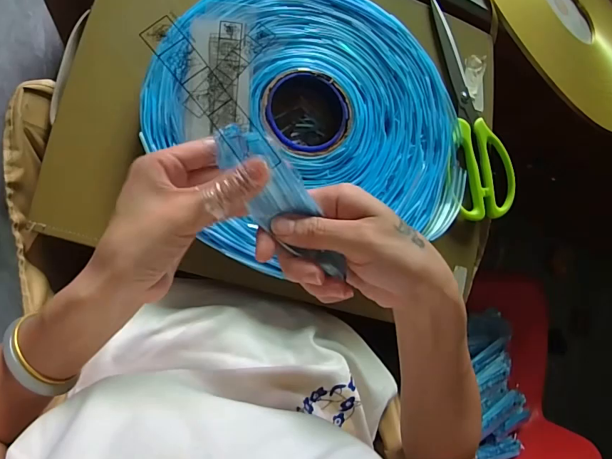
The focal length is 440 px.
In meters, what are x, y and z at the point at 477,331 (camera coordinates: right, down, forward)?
(0.282, 0.152, 0.649)

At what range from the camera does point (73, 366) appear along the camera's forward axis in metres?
0.240

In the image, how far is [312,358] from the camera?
14.16 inches

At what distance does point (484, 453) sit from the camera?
57.6 centimetres

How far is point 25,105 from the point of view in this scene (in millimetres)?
356

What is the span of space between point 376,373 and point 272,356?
0.116m

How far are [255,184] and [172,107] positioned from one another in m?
0.170

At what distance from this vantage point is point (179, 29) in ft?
0.711

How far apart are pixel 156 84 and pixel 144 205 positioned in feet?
0.555

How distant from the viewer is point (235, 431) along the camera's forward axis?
0.224 m

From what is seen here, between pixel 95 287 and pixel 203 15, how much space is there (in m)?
0.270

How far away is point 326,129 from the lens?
1.358 feet

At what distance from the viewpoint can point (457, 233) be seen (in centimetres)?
45.3

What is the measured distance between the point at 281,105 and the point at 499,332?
1.682 feet

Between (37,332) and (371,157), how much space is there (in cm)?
30.4

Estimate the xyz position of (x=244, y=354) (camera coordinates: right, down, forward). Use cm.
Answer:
(-4.7, 10.2, 34.8)

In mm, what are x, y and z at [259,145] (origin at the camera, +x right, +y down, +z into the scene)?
(-25, -47, 242)

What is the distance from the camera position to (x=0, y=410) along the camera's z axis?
0.747 ft
